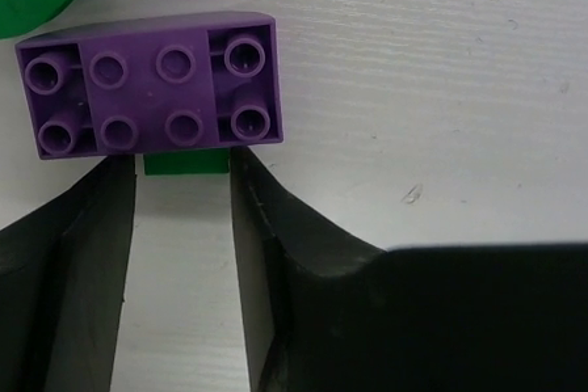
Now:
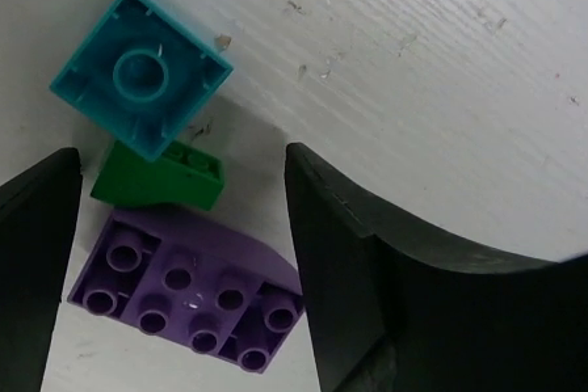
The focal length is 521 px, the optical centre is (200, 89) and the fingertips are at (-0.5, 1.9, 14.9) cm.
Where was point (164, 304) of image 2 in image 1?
[120, 108]
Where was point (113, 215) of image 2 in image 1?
[21, 45]
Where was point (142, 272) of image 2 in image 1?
[83, 89]
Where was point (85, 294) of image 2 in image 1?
[39, 136]
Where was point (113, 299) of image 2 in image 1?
[64, 127]
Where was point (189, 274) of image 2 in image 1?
[118, 58]
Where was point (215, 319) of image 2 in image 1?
[179, 95]
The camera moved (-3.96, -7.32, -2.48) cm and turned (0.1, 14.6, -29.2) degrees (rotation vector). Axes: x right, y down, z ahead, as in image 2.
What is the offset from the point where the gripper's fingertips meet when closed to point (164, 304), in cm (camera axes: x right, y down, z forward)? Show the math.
Match in image 1: (120, 108)
Lens distortion: small
Corrected for the turn = (120, 108) rotated by (-0.1, -14.6, 29.2) degrees = (-18, 31)
Parallax in y = 31 - 304 = -273 px
Pixels from centre = 31 - 89 = -58 px
Depth = (focal length × move down - pixels from centre × move ahead) / parallax = (521 × (-7.32) - (-58) × (-2.48)) / (-273) = (-3813.72 - 143.84) / (-273) = -3957.56 / (-273) = 14.5 cm
Right of the camera = (x - centre x) × depth / focal length = (164 - 200) × 14.5 / 521 = -1.0 cm
Down from the camera = (y - centre y) × depth / focal length = (304 - 89) × 14.5 / 521 = 6.0 cm
From the fingertips = (right, down, depth) - fingertips = (-1.0, 6.0, 14.5) - (-0.5, 1.9, 14.9) = (-0.5, 4.1, -0.4) cm
Between the fingers? no
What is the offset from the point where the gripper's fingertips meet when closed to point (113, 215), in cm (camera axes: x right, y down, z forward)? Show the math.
Match in image 1: (21, 45)
Lens distortion: small
Corrected for the turn = (21, 45) rotated by (-0.1, -14.6, 29.2) degrees = (-87, -87)
Parallax in y = -87 - 215 = -302 px
Pixels from centre = -87 - 89 = -176 px
Depth = (focal length × move down - pixels from centre × move ahead) / parallax = (521 × (-7.32) - (-176) × (-2.48)) / (-302) = (-3813.72 - 436.48) / (-302) = -4250.2 / (-302) = 14.1 cm
Right of the camera = (x - centre x) × depth / focal length = (113 - 200) × 14.1 / 521 = -2.4 cm
Down from the camera = (y - centre y) × depth / focal length = (215 - 89) × 14.1 / 521 = 3.4 cm
From the fingertips = (right, down, depth) - fingertips = (-2.4, 3.4, 14.1) - (-0.5, 1.9, 14.9) = (-1.9, 1.5, -0.8) cm
Between the fingers? yes
